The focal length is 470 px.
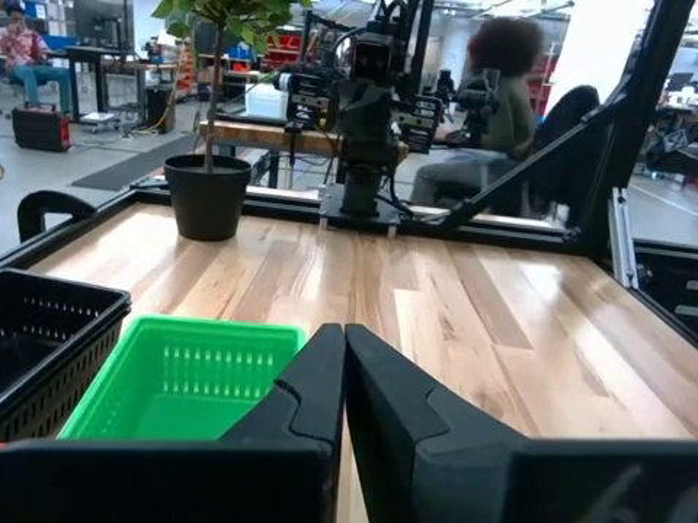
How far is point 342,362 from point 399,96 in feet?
1.97

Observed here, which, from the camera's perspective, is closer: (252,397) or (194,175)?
(252,397)

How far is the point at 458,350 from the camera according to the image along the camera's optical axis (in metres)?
0.48

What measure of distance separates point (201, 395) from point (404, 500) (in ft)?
1.04

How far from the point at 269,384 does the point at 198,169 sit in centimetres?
42.0

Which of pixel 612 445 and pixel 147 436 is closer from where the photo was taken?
pixel 612 445

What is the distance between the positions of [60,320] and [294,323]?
0.705 feet

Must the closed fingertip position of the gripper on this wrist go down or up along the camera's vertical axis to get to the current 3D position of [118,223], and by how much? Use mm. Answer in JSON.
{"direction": "up", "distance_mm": 78}

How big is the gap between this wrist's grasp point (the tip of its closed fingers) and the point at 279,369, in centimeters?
24.5

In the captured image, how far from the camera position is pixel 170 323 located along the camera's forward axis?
0.33 meters

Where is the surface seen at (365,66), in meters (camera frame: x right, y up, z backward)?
(0.020, 0.256, -0.622)

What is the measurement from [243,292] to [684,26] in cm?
68.3

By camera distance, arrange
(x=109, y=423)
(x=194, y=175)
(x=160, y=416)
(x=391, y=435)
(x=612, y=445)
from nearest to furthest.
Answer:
1. (x=612, y=445)
2. (x=391, y=435)
3. (x=109, y=423)
4. (x=160, y=416)
5. (x=194, y=175)

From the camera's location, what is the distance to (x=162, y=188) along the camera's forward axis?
78.5 cm

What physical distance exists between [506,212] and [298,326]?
560mm

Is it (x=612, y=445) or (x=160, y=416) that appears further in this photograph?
(x=160, y=416)

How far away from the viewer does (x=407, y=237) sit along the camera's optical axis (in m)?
0.78

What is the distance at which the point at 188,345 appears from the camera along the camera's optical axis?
0.33 meters

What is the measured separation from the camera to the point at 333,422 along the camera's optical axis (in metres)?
0.06

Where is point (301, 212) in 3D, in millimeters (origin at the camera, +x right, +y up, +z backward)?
(-81, 81, -785)

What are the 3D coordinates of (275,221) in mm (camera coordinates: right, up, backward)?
(-122, 66, -769)

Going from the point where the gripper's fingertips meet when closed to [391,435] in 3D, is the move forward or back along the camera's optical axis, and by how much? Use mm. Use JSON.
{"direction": "back", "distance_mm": 42}

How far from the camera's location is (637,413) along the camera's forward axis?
1.390ft

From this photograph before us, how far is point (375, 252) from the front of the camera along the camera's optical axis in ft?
2.29

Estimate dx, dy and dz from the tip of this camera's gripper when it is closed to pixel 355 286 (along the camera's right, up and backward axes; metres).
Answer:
(0.006, -0.011, -0.472)

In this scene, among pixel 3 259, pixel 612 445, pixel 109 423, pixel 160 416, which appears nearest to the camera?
pixel 612 445

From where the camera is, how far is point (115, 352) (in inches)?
11.33
